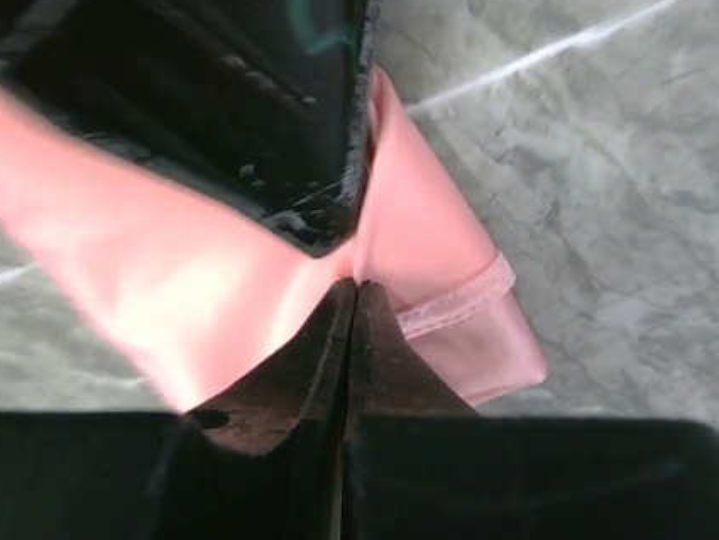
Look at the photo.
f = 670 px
Camera-to-pixel (x=471, y=175) range? Give it in inches. Leave out the unit.
6.1
is pixel (x=559, y=530) behind pixel (x=14, y=239) depth-wise
No
camera to pixel (x=61, y=192) distance pls
Give it in inches. Leave out the unit.
6.0
What's the distance from my viewpoint to pixel (x=662, y=183)? Give it in inches. Leave out the unit.
6.2
Camera distance of pixel (x=633, y=275)? Give it in inches. Leave out the unit.
6.5
How far is it from pixel (x=129, y=27) over to pixel (x=471, y=175)? Give it in inches. Leave out the unit.
3.5
Checking: how far is pixel (x=129, y=27) from my camera right now? Give it in inches. Leave out the unit.
3.5
I want to know how far pixel (x=14, y=239) is from pixel (x=61, y=192). Give it in inches. Leave out the unit.
0.7
